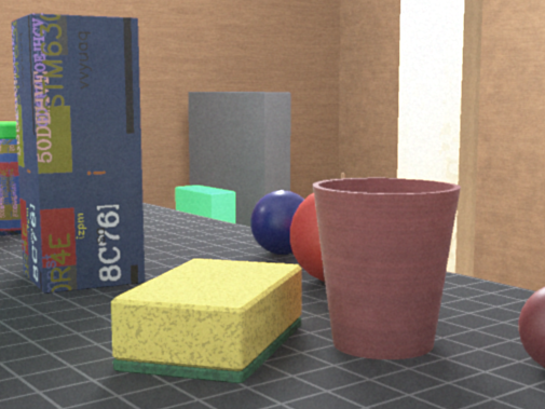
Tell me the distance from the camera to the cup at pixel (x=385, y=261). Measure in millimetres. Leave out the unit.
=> 447
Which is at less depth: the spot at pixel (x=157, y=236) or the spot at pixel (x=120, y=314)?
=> spot at pixel (x=120, y=314)
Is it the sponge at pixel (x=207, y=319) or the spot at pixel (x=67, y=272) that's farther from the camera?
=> spot at pixel (x=67, y=272)
